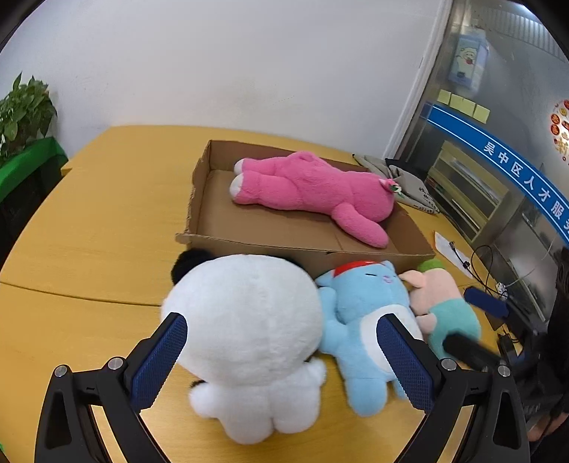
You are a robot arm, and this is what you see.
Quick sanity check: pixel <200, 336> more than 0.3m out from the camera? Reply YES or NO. NO.
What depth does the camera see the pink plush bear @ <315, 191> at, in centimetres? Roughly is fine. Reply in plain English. The pink plush bear @ <315, 191> appears at a camera distance of 44cm.
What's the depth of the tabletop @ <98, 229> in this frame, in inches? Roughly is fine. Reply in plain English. Looking through the camera, the tabletop @ <98, 229> is about 13in away.
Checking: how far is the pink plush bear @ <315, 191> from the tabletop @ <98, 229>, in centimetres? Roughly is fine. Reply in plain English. Between the pink plush bear @ <315, 191> and the tabletop @ <98, 229>, the distance is 42cm.
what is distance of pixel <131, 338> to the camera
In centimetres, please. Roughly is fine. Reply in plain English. The depth of pixel <131, 338> is 21cm.
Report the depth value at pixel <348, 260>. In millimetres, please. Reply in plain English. Pixel <348, 260> sits 321mm from the camera.
